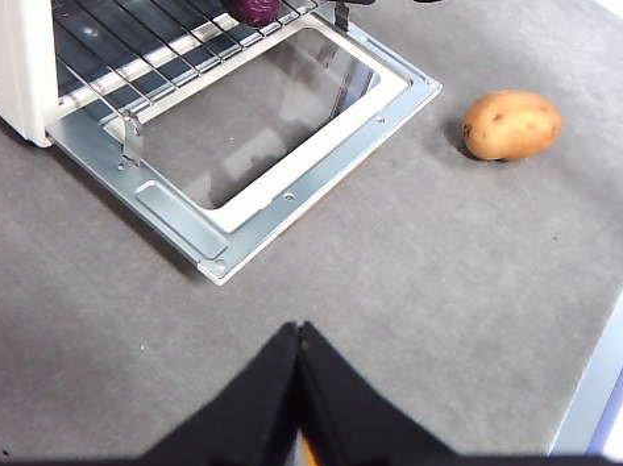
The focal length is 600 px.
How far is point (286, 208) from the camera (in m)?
0.41
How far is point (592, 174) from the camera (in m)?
0.59
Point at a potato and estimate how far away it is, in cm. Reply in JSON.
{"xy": [511, 123], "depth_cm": 52.4}
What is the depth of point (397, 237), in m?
0.48
